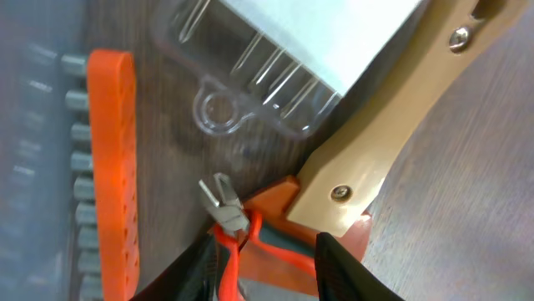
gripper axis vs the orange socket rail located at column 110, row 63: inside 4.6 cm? Nope.
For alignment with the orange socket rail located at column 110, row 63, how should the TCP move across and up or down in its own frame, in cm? left by 5.6 / up by 5.8
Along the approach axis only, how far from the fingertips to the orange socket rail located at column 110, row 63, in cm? 3.0
